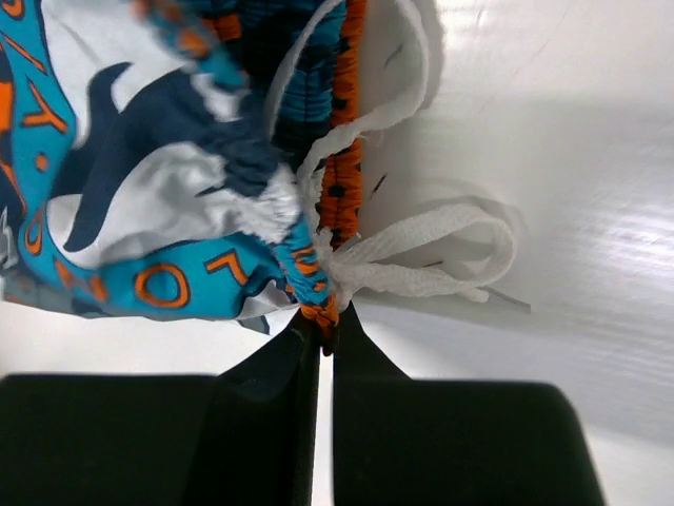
> What distance separates the knotted white drawstring at column 421, row 265 from the camera, in millimeters? Return JSON.
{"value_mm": 132}
> What distance separates the spot at pixel column 623, row 88 from the camera, in millimeters? Return JSON.
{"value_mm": 87}
> What distance separates the spot at pixel column 489, row 210 from the camera, in millimeters? Return JSON.
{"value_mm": 114}
> What distance separates the spot at pixel column 649, row 358 from the camera, in millimeters? Return JSON.
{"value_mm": 116}
> What distance separates the spot at pixel column 45, row 350 from the camera, in millimeters? Return JSON.
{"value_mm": 330}
> What distance separates the spot at pixel column 322, row 291 from the camera, in millimeters? Return JSON.
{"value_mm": 119}
> What is the true 3D distance from the knotted white drawstring at column 421, row 265 to the spot at pixel column 45, row 350, in millimeters? Return JSON.
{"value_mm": 341}
